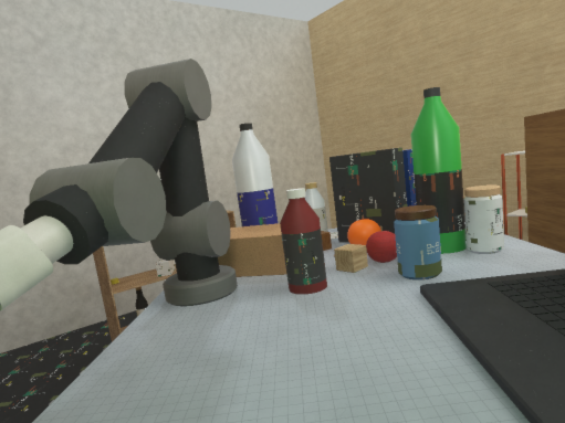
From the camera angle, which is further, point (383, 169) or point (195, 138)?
point (383, 169)

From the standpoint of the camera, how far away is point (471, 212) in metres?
0.688

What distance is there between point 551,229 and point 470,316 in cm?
83.3

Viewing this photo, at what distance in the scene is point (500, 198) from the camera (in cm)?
67.3

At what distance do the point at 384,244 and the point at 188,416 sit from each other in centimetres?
46.4

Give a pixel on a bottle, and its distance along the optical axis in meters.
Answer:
(253, 180), 0.890 meters

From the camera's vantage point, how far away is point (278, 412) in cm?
32.1

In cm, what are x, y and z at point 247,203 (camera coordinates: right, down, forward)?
(-8.1, -1.7, 90.1)

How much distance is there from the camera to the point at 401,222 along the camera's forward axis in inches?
23.58

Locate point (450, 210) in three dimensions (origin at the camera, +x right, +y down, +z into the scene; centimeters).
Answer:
(31.5, -0.2, 71.5)

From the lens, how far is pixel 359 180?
0.887 metres

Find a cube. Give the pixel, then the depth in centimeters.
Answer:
(351, 257), 68.1 centimeters

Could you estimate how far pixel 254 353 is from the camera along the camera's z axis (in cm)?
43.2

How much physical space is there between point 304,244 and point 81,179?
1.041ft

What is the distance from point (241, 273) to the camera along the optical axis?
2.487 feet

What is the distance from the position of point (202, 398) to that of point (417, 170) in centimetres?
56.6

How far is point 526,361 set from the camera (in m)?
0.321

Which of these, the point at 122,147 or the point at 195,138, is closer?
the point at 122,147

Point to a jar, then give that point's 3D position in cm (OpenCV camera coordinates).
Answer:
[418,242], at (20.9, 4.8, 58.5)
